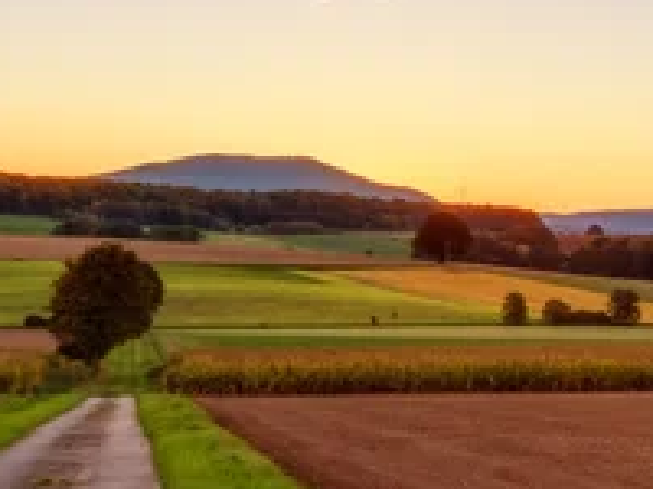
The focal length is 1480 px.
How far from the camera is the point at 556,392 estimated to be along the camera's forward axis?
63215mm

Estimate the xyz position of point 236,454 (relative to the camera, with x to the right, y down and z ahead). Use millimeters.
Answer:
(-1772, 4267, 30467)

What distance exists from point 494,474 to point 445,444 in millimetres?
8174

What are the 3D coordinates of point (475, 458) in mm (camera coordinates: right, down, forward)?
(3318, 4814, 33043)

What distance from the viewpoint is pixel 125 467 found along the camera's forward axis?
32523 millimetres

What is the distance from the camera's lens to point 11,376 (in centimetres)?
7818

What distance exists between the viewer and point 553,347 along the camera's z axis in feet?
254

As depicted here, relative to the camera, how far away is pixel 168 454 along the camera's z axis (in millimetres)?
32654

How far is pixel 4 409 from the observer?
61965mm

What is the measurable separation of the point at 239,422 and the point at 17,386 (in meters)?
31.9

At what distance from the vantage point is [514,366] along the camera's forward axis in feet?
218

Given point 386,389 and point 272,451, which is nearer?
point 272,451

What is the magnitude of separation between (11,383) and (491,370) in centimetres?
2603

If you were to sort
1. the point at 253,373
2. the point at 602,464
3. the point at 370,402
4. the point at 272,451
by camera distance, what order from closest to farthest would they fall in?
the point at 602,464, the point at 272,451, the point at 370,402, the point at 253,373

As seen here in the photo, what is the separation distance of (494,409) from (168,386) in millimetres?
25481

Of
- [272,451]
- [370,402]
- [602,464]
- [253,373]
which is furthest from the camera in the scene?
[253,373]

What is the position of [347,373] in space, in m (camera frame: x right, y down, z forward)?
(1.00, 5.87, 67.69)

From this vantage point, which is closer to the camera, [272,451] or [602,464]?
[602,464]

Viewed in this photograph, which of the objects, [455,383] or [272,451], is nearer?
[272,451]

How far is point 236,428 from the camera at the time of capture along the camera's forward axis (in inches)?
1806

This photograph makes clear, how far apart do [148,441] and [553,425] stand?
38.0 feet

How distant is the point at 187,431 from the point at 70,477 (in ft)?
26.9

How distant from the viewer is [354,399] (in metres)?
61.8
